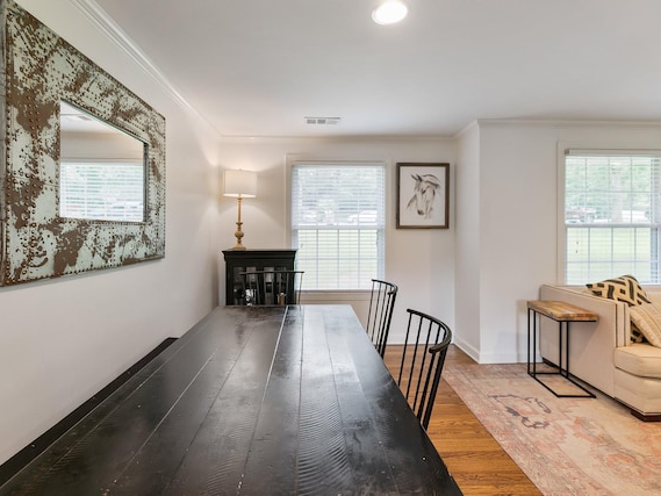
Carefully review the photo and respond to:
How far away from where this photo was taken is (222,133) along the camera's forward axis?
3.96 m

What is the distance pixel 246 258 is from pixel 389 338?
1903mm

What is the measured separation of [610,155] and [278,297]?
3.63 meters

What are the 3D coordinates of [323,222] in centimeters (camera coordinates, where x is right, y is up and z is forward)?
(-9, 29, 419)

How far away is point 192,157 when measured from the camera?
3209 mm

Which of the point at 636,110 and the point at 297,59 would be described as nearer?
the point at 297,59

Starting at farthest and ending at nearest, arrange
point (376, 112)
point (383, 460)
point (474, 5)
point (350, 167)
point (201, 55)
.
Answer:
point (350, 167)
point (376, 112)
point (201, 55)
point (474, 5)
point (383, 460)

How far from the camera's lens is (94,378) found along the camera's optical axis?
5.85 ft

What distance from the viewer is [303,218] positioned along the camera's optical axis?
4.18 meters

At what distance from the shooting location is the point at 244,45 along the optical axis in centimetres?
215

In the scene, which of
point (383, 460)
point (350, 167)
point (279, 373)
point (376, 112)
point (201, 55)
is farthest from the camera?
point (350, 167)

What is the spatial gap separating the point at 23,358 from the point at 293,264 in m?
2.44

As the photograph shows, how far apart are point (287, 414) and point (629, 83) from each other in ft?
11.1

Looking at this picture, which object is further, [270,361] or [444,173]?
[444,173]

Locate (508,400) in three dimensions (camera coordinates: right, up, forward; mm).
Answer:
(1381, -1186, 2875)

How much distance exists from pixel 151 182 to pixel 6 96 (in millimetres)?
1105

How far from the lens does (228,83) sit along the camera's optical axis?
2.67 m

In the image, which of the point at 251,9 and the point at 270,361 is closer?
the point at 270,361

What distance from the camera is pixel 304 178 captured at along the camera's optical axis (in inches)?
164

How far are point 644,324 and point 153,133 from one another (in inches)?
148

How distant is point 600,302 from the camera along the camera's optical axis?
2932mm

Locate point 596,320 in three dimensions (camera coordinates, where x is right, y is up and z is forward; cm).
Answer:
(209, -57, 293)

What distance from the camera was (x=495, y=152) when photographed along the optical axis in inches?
144
